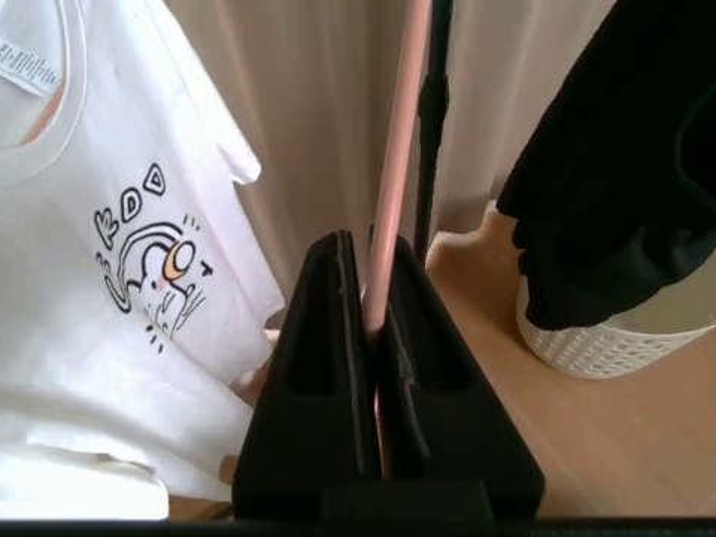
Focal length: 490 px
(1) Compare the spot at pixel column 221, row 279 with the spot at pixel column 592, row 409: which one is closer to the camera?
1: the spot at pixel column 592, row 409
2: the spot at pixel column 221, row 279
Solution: 2
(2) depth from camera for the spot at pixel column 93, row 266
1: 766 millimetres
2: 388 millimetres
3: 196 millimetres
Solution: 2
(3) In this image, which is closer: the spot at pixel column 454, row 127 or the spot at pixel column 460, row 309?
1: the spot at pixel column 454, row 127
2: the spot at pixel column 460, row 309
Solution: 1
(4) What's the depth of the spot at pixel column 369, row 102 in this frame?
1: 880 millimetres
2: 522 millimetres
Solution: 1
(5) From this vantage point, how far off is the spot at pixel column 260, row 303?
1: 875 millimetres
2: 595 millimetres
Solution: 1
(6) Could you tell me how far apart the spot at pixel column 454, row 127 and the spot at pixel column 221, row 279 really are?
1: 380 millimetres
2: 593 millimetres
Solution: 2
